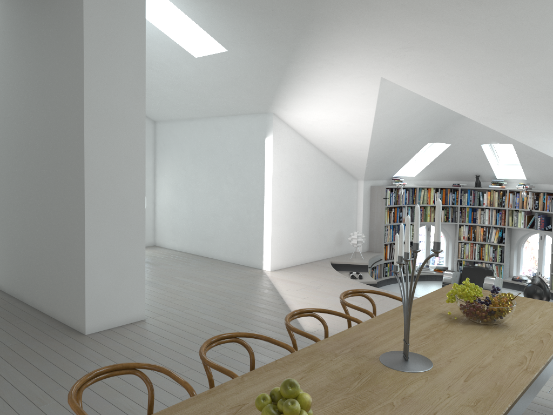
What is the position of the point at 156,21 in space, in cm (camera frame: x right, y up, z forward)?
(-157, 223, 624)

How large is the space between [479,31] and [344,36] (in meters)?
1.38

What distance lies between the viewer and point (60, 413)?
339cm

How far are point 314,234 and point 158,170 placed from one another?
11.8 ft

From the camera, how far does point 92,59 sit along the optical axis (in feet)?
15.8

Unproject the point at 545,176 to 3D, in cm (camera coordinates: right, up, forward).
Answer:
(522, 32, 930)

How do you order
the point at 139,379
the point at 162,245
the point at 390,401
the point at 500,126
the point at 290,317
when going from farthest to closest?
the point at 162,245 > the point at 500,126 > the point at 139,379 > the point at 290,317 > the point at 390,401

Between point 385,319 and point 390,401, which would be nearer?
point 390,401

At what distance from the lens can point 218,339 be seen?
2.93m

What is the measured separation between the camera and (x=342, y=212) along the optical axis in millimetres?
9450

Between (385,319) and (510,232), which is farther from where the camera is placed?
(510,232)

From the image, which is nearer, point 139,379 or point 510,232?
point 139,379

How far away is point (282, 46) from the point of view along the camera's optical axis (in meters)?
5.82

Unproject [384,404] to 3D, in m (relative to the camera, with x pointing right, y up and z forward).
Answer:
(0.45, -0.88, 2.00)

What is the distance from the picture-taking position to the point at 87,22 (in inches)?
187

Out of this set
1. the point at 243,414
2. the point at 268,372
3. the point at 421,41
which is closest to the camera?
the point at 243,414

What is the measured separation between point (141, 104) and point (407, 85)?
3.15m

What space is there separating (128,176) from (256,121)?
10.9 feet

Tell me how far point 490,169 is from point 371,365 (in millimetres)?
8607

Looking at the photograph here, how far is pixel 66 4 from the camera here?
16.2ft

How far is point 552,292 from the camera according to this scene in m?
9.08

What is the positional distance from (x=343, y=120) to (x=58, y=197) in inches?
163

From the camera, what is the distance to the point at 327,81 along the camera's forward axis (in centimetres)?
632
